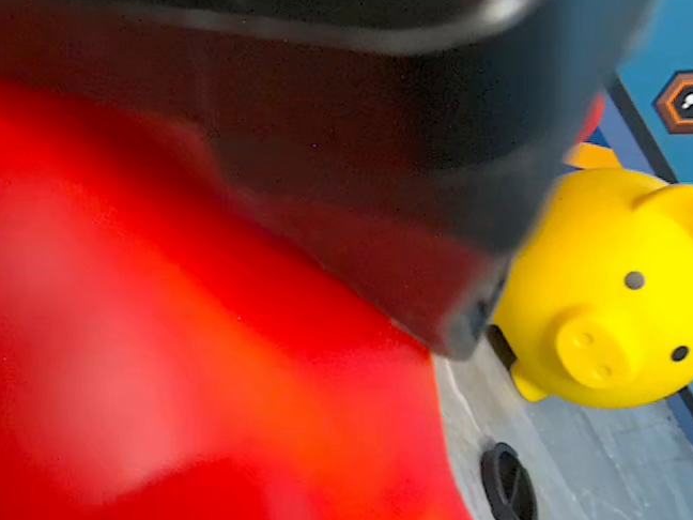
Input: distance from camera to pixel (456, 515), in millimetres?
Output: 100 millimetres.
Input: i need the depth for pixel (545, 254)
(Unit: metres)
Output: 0.368 metres.
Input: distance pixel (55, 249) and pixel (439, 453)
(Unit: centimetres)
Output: 5.8 centimetres.
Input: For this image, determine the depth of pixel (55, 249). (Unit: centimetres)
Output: 5.6 centimetres.
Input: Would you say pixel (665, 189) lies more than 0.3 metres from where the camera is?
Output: Yes.
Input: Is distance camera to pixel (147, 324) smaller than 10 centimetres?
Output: Yes.
